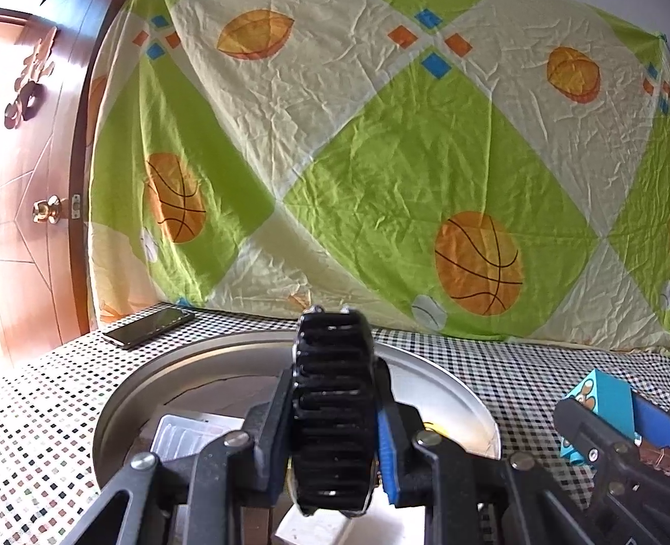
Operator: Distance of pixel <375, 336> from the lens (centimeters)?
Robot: 47.1 cm
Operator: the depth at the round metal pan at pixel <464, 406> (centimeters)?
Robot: 21.5 cm
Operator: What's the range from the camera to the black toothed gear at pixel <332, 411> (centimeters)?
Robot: 9.1 cm
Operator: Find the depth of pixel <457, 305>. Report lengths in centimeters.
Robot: 46.3 cm
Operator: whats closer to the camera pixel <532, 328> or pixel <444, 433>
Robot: pixel <444, 433>
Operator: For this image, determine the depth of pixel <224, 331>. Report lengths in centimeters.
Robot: 45.6 cm
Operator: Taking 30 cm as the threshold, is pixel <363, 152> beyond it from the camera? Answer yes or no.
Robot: yes
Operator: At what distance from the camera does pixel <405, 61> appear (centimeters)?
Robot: 39.4 cm
